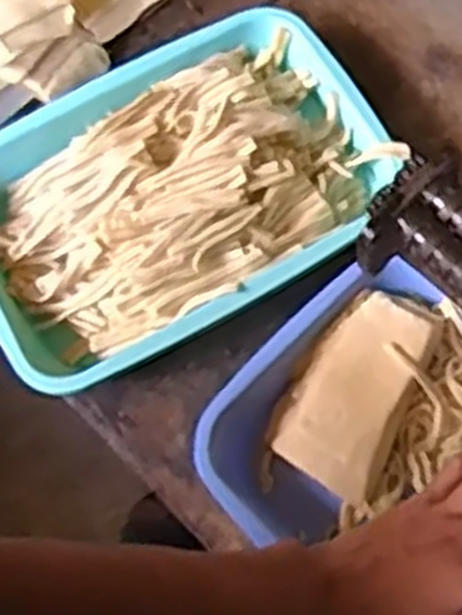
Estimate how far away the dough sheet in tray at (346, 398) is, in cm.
68.0
